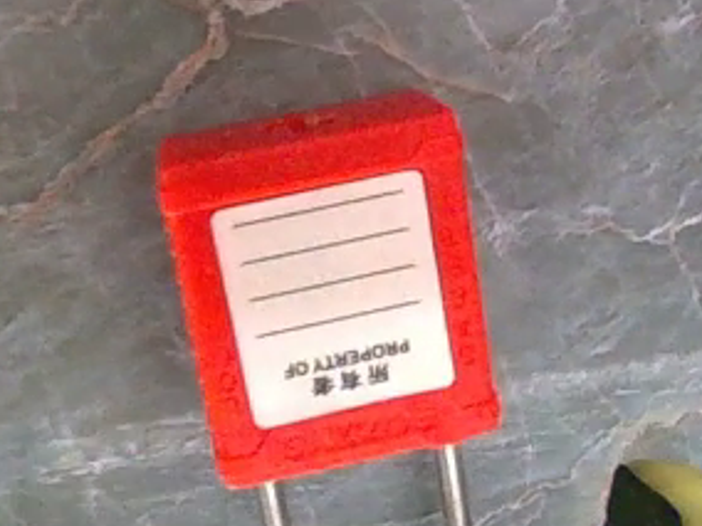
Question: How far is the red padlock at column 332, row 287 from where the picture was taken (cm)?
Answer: 12.5 centimetres

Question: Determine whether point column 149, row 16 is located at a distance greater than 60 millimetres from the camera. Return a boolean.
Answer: True

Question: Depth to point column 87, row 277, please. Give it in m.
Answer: 0.139 metres

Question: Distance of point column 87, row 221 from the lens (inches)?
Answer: 5.4 inches

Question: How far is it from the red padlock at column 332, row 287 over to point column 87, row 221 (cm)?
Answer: 3.8 centimetres

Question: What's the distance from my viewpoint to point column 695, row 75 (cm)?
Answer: 14.7 centimetres

